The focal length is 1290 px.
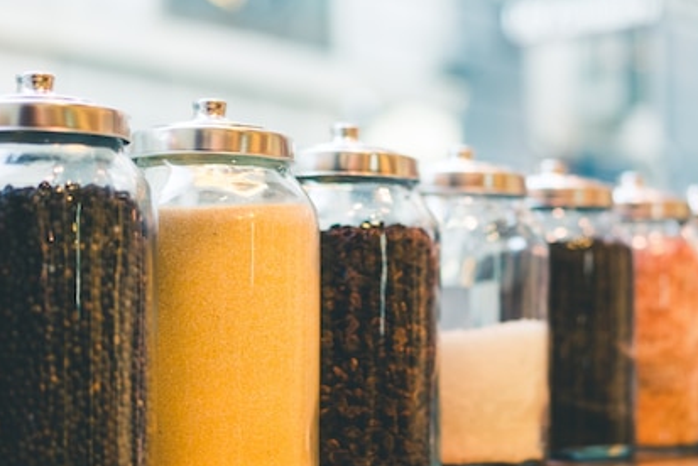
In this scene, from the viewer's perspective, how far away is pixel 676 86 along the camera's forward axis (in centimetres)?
360

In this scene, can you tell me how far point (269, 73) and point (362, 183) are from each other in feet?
6.81

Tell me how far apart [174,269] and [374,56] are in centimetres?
262

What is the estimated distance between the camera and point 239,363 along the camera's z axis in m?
0.90

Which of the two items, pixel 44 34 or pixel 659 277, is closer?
pixel 659 277

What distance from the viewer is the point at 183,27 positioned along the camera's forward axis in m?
2.94

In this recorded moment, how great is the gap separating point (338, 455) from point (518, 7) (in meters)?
2.78

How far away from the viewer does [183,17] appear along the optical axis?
2959 millimetres

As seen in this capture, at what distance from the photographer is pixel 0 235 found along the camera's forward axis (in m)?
0.80

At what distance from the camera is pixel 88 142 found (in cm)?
84

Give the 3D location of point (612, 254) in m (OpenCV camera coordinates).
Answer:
(0.26, 0.02, 1.25)

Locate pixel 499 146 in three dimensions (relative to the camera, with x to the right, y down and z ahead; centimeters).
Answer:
(46, -27, 395)

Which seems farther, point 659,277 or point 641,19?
point 641,19

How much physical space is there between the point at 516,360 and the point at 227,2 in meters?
2.08

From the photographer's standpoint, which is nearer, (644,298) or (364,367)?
(364,367)

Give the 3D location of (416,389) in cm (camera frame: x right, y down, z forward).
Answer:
(5, 12, 103)

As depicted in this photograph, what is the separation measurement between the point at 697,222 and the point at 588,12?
1.97 metres

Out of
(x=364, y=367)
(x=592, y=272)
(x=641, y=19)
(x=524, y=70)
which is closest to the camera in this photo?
(x=364, y=367)

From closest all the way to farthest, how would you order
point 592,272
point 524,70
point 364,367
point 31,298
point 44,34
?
point 31,298
point 364,367
point 592,272
point 44,34
point 524,70

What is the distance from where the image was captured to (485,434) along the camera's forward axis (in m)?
1.14

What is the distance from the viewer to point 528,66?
12.7 feet

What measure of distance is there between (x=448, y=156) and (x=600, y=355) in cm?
24

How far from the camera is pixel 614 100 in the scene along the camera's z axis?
3672 mm
